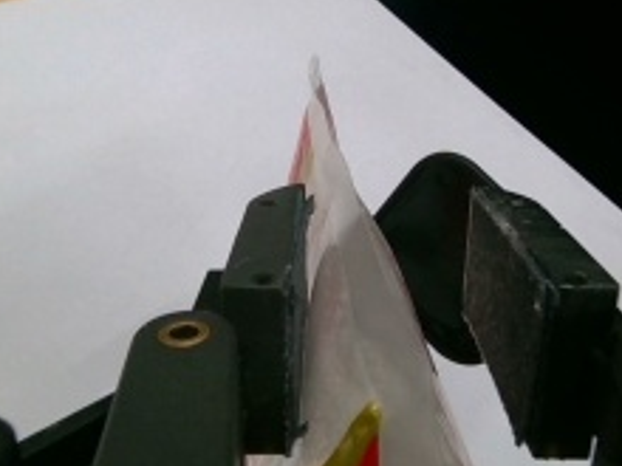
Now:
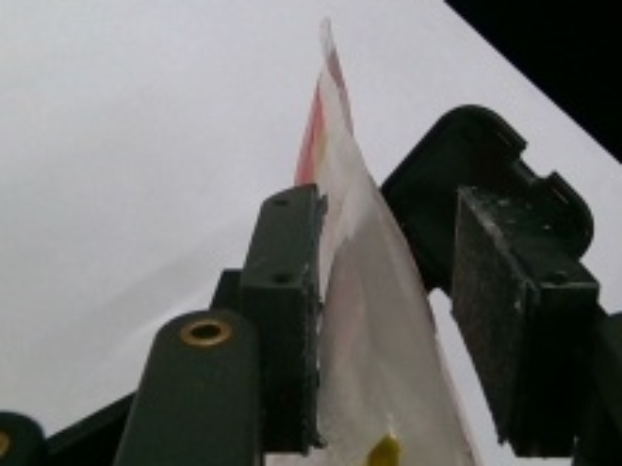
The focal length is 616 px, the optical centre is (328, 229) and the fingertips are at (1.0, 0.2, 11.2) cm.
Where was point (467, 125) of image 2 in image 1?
[442, 172]
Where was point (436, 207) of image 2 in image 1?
[414, 250]
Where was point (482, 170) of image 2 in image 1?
[454, 215]
